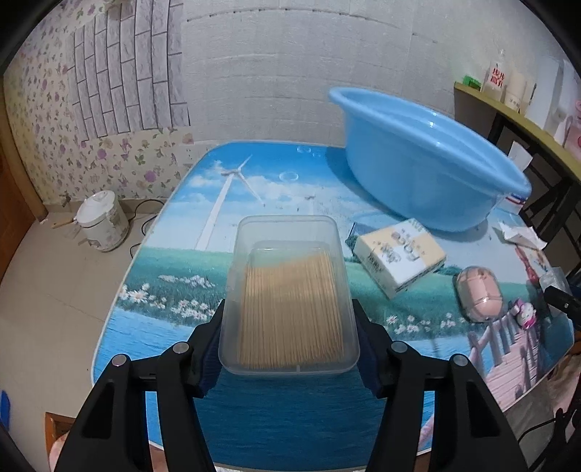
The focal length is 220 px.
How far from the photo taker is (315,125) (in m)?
0.65

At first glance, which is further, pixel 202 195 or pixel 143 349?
pixel 202 195

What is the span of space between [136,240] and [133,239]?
0.02m

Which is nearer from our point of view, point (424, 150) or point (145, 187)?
point (424, 150)

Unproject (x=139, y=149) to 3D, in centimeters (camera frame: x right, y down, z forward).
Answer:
(-62.7, -40.3, 70.9)

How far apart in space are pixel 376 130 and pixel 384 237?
3.35 inches

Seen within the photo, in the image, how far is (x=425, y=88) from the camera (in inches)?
19.03

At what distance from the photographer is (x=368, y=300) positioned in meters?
0.14

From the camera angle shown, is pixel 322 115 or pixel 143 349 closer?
pixel 143 349

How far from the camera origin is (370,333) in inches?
3.29

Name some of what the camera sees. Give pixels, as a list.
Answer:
- toothpick box [289, 301]

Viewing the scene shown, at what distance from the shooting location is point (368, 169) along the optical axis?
0.624 ft

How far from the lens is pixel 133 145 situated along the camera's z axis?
2.276 ft

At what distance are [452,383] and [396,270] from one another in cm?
9.1

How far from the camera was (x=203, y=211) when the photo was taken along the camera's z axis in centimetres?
19.3

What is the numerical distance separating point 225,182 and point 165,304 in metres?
0.15

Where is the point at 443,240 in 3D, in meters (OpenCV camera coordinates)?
(0.155, -0.006, 0.188)

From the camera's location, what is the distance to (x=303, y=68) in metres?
0.50
